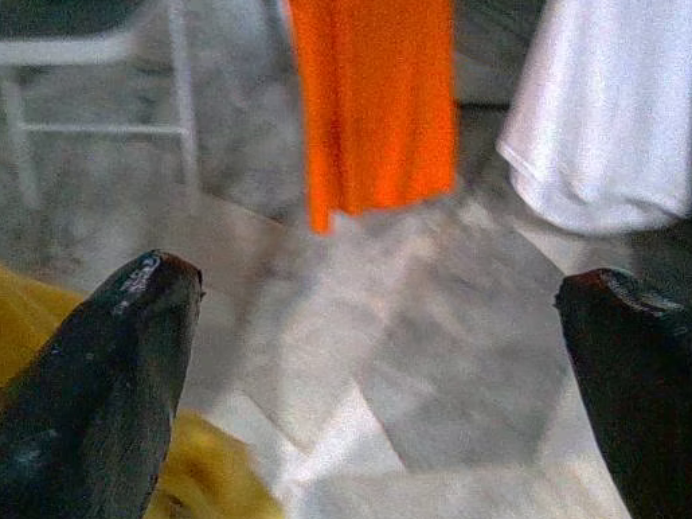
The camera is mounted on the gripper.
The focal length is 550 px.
| viewer distance to pixel (346, 46) | 30.7 inches |
| more distant of pixel (175, 390) / pixel (433, 496) | pixel (433, 496) |
| depth difference (pixel (409, 182) farther than pixel (410, 436)) | 8.5 inches |
| straight-line distance pixel (642, 110) to pixel (272, 362) | 26.8 inches |
| sensor-to-pixel (272, 362) distance | 34.9 inches |
| distance pixel (175, 390) to pixel (410, 436) | 30.1 inches |
| pixel (642, 110) range from camera | 31.2 inches |
| distance between pixel (409, 182) and pixel (433, 496) | 21.4 inches |
